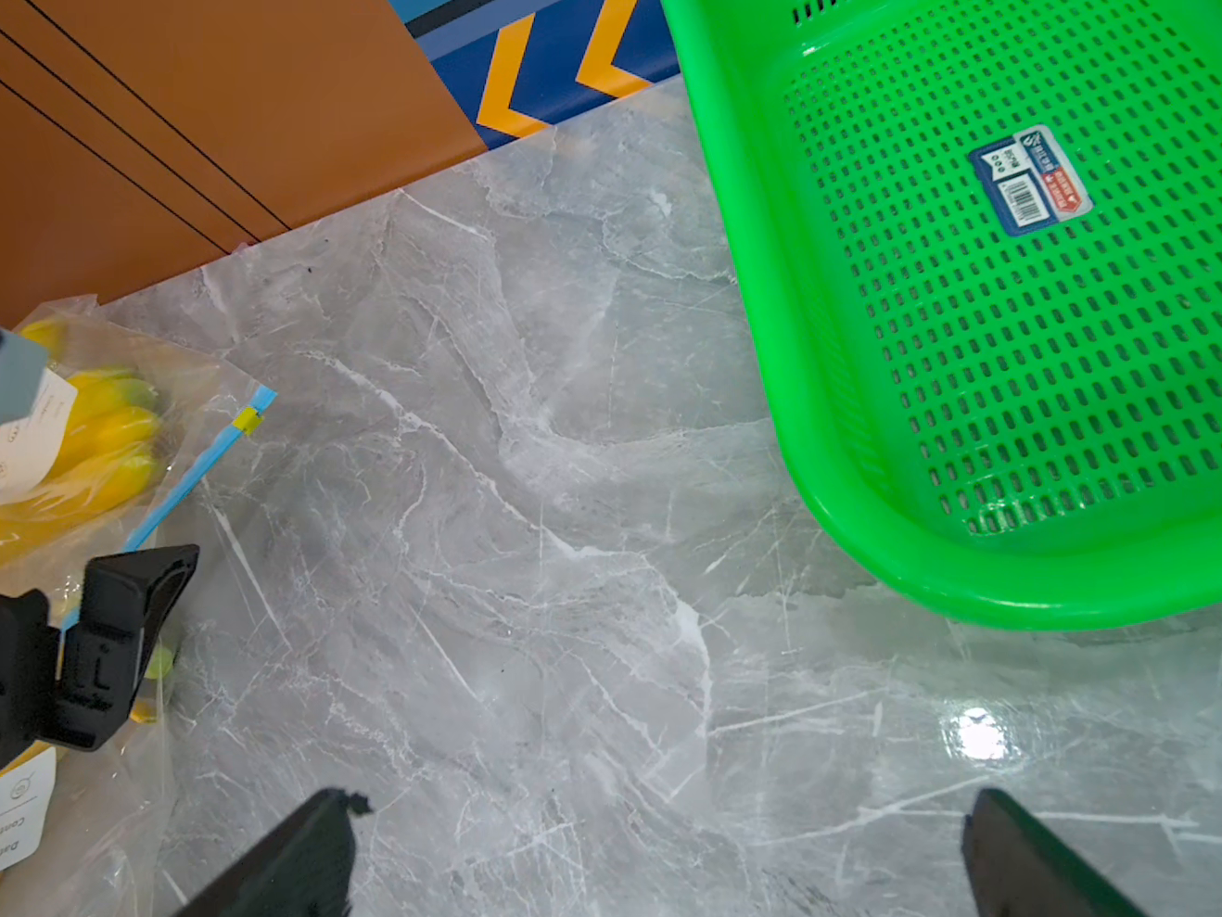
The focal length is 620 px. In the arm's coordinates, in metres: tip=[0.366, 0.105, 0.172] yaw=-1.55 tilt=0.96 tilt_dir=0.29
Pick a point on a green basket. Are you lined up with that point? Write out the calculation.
Green basket: at (1137, 590)
Spot straight below the gripper: (815, 803)
Offset right in the image ≈ 0.088 m
Offset up in the image ≈ 0.042 m
Image right, in the arm's axes = (cos(yaw), sin(yaw)) = (cos(-1.55), sin(-1.55)) = (0.021, -1.000)
Image up, in the arm's axes = (-sin(yaw), cos(yaw)) = (1.000, 0.021)
Move = offset right * image right + offset up * image up = 0.088 * (0.021, -1.000) + 0.042 * (1.000, 0.021) = (0.044, -0.087) m
New position = tip + move = (0.366, 0.105) + (0.044, -0.087) = (0.410, 0.018) m
Distance to move = sqrt(0.044^2 + (-0.087)^2) = 0.097 m
Lined up (within 0.02 m)? 0.097 >= 0.02, so no
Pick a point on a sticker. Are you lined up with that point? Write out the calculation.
Sticker: at (1029, 179)
Spot straight below the gripper: (815, 803)
Offset right in the image ≈ 0.123 m
Offset up in the image ≈ 0.241 m
Image right, in the arm's axes = (cos(yaw), sin(yaw)) = (cos(-1.55), sin(-1.55)) = (0.021, -1.000)
Image up, in the arm's axes = (-sin(yaw), cos(yaw)) = (1.000, 0.021)
Move = offset right * image right + offset up * image up = 0.123 * (0.021, -1.000) + 0.241 * (1.000, 0.021) = (0.244, -0.118) m
New position = tip + move = (0.366, 0.105) + (0.244, -0.118) = (0.610, -0.013) m
Distance to move = sqrt(0.244^2 + (-0.118)^2) = 0.271 m
Lined up (within 0.02 m)? 0.271 >= 0.02, so no
